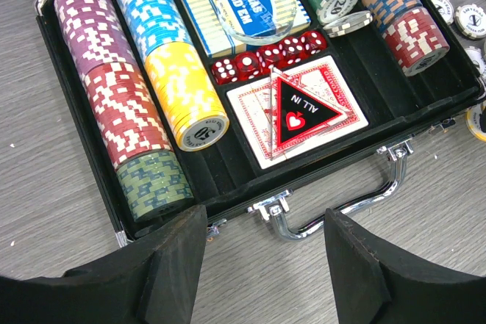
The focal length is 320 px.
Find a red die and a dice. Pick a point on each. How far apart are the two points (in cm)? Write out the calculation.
Red die: at (225, 73), depth ~ 23.8 cm
Dice: at (268, 53), depth ~ 24.6 cm
Offset across the image ~ 3.7 cm
Depth offset = 24.6 - 23.8 = 0.8 cm
Straight-line distance = sqrt(offset across the image**2 + depth offset**2) = sqrt(3.7**2 + 0.8**2) = 3.8 cm
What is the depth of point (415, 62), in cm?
24.9
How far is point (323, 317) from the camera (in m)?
0.228
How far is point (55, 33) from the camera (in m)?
0.224
